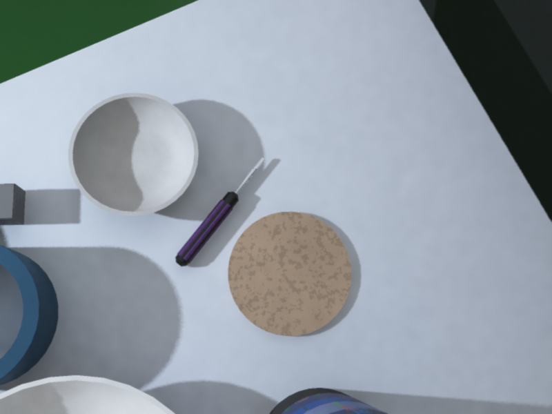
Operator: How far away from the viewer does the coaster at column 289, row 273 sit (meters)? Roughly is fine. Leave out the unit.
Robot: 0.44
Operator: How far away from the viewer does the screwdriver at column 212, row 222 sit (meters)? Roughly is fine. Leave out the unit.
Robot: 0.44
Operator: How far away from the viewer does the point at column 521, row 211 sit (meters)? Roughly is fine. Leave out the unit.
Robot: 0.47
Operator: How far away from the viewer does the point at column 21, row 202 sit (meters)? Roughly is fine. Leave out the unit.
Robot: 0.43
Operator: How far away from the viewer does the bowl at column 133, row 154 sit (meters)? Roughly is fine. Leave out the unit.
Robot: 0.45
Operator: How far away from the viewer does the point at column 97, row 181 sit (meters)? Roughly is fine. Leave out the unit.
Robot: 0.44
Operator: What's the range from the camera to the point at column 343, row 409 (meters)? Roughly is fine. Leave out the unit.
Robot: 0.31
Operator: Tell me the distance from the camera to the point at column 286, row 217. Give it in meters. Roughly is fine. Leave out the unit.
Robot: 0.45
